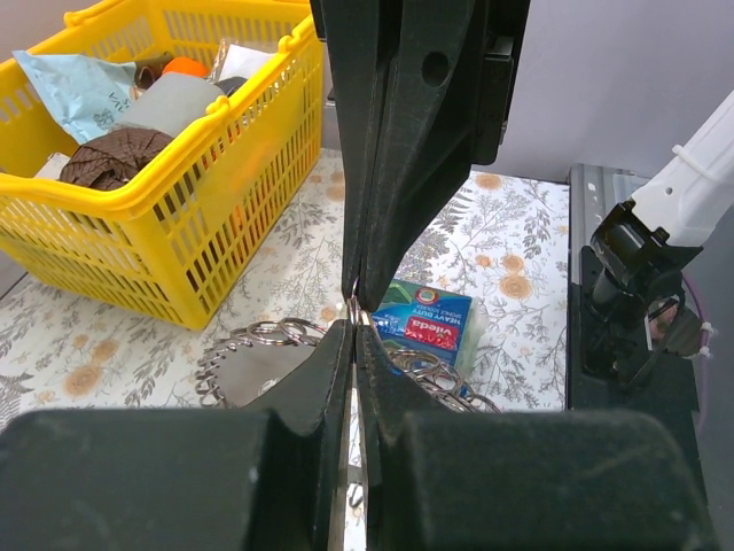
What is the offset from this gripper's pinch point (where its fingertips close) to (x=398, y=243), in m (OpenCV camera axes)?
(0.016, -0.031, 0.011)

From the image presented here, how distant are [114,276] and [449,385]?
0.38m

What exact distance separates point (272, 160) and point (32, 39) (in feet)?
1.15

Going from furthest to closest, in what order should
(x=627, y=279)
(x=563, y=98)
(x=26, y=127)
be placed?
1. (x=563, y=98)
2. (x=26, y=127)
3. (x=627, y=279)

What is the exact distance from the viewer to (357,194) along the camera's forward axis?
14.9 cm

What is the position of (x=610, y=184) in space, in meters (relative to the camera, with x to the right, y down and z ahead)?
(0.397, -0.150, 0.700)

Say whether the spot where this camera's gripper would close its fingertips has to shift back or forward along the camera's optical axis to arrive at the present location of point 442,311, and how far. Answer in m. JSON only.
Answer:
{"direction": "forward", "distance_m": 0.325}

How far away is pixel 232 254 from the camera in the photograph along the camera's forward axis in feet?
1.82

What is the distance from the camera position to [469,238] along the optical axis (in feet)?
2.08

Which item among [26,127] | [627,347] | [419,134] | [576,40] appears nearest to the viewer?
[419,134]

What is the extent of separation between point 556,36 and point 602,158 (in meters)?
0.21

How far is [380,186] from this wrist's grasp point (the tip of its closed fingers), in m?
0.05

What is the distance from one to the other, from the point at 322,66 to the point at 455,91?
1.841ft

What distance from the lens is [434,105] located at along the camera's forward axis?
13.4 cm

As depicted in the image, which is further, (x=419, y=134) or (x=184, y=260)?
(x=184, y=260)

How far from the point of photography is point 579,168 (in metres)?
0.73

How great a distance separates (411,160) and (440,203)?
4.6cm

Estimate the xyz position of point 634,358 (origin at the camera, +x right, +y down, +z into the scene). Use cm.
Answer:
(30.5, 8.7, 49.1)

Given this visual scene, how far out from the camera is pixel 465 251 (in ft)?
2.03

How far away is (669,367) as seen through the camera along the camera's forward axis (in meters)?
0.49

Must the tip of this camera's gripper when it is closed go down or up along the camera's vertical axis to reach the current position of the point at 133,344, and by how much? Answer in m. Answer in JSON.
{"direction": "down", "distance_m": 0.061}

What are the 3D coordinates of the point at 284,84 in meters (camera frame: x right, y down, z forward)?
(-0.090, -0.239, 0.549)

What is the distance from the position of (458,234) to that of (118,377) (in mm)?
470

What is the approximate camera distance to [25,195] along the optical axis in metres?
0.37

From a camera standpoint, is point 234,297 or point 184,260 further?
point 234,297

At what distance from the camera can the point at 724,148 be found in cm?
36.1

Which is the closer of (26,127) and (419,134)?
(419,134)
